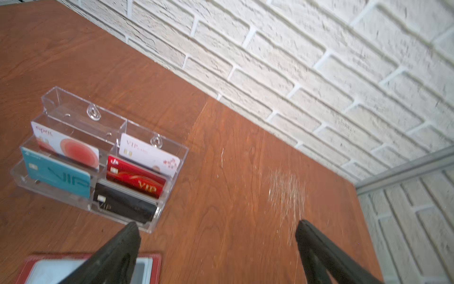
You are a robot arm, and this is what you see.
Operator check: the holder at <157, 265> left or right of TCP? Tell me briefly.
Going by the photo, left.

I'd like to know the vertical offset, gripper frame, from my fingers' line to the holder at <157, 265>. Tell me briefly.
Approximately 180 millimetres down.

how far away is the holder at <157, 265> from the camera in this shot
Tell me briefly.
Maybe 239 millimetres.

